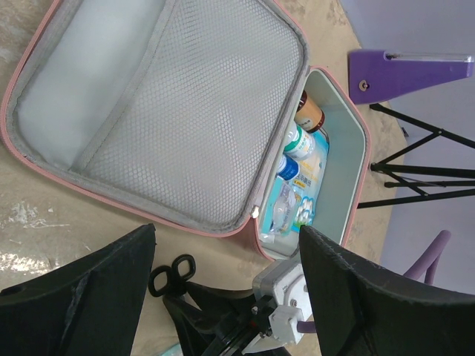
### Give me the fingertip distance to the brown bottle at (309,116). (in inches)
12.4

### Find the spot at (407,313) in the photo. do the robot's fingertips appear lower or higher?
higher

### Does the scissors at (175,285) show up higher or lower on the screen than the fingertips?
lower

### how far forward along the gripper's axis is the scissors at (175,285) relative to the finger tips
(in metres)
0.052

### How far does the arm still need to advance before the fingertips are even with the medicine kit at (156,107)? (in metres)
0.134

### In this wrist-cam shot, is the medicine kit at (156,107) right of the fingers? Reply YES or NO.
NO

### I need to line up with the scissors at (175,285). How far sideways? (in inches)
2.7 left

